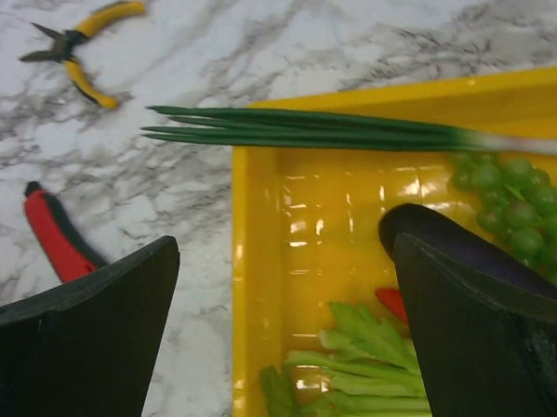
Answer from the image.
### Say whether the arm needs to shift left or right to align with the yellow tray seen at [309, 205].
Right.

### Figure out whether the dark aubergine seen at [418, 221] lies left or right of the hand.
Right.

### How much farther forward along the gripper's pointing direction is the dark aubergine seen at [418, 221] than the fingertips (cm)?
Approximately 6.3 cm.

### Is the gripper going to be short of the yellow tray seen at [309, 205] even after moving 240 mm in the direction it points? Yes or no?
No.

